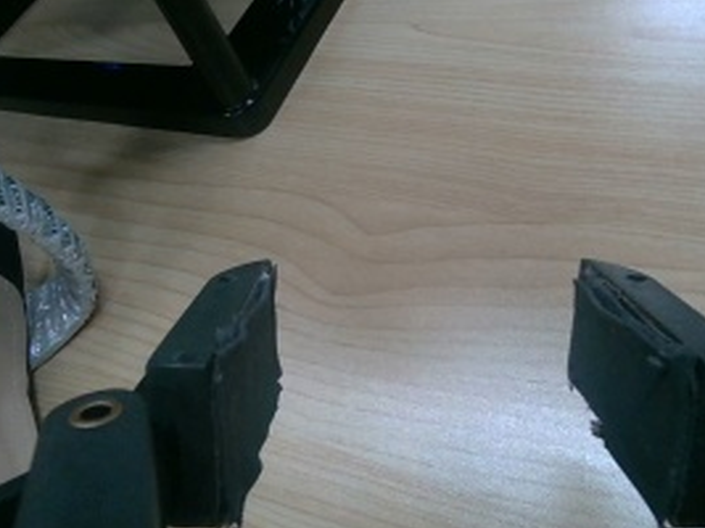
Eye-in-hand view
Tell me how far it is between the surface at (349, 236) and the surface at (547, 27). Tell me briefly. Roughly 0.122 metres in a straight line.
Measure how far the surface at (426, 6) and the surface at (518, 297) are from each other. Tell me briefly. Close to 0.154 metres.
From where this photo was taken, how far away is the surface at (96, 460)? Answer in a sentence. It's roughly 0.061 metres from the lens.
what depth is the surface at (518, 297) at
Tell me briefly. About 0.176 metres from the camera.
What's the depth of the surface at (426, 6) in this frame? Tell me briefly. Approximately 0.261 metres.
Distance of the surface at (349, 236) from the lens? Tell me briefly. 0.207 metres.
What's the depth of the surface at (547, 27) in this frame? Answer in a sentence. I'd say 0.232 metres.
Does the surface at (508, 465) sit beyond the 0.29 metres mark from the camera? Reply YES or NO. NO
